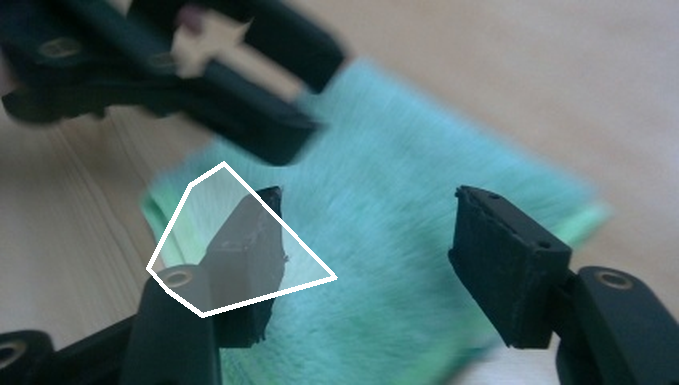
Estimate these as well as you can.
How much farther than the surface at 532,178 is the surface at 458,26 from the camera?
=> Around 7.5 cm.
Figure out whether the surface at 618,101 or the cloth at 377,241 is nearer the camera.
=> The cloth at 377,241.
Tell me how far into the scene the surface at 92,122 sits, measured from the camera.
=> Around 20.8 cm.
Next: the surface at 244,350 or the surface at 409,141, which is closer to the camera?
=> The surface at 244,350.
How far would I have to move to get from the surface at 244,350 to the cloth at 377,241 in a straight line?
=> Around 5.9 cm.
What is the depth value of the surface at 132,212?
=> Around 16.5 cm.
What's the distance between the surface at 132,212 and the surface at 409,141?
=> Around 13.8 cm.
